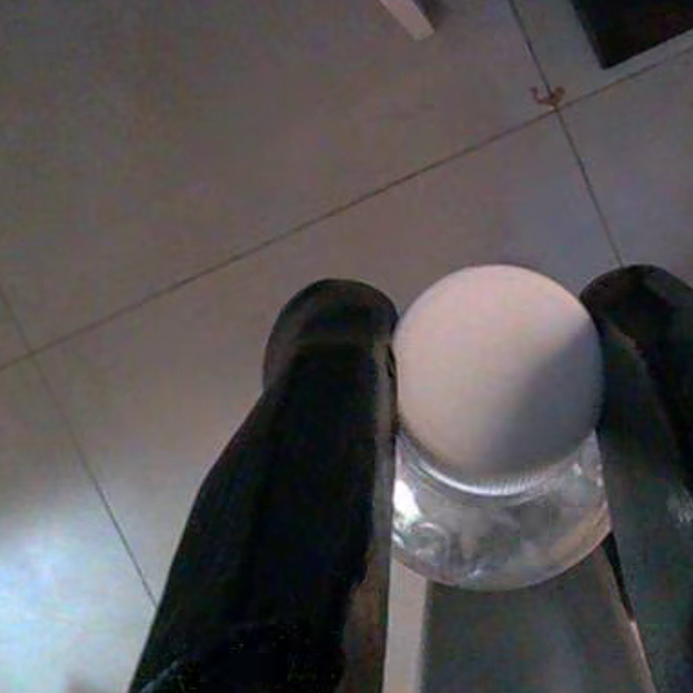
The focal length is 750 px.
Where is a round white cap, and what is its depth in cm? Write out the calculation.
Pixel: (499, 357)
Edges: (489, 265), (509, 481)
Size in pixels = sqrt((509 - 489)^2 + (481 - 265)^2) = 217 px
True size: about 2.6 cm
Depth = focal length * true size / size in pixels = 750 * 2.6 / 217 = 9.0 cm
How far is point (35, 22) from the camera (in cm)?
68.0
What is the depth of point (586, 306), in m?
0.10
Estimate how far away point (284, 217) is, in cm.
66.6
